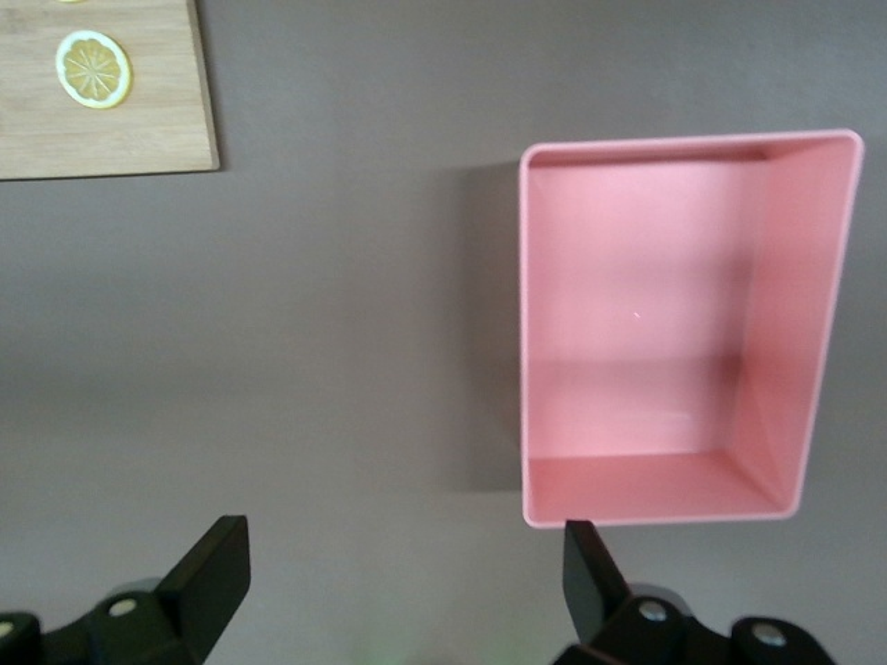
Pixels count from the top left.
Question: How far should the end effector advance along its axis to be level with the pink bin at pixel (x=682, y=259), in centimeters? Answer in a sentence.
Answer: The fingertips would draw even with the pink bin at pixel (x=682, y=259) after a forward move of 34.4 cm.

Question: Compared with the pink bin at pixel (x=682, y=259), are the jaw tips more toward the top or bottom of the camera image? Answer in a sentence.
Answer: The jaw tips are closer to the bottom edge than the pink bin at pixel (x=682, y=259).

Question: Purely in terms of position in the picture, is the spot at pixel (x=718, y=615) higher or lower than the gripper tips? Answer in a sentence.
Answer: In the picture, the spot at pixel (x=718, y=615) appears lower than the gripper tips.

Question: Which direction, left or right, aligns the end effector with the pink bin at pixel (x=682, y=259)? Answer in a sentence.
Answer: With respect to the fingers, the pink bin at pixel (x=682, y=259) is located on the right.

